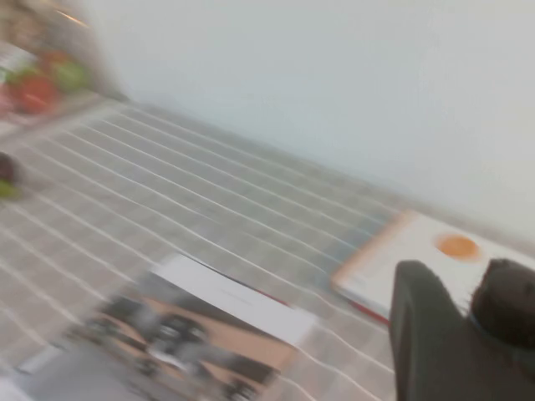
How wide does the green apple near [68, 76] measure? ~7.6 centimetres
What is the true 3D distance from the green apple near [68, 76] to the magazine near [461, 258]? ~86.5 centimetres
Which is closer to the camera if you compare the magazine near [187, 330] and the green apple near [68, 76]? The magazine
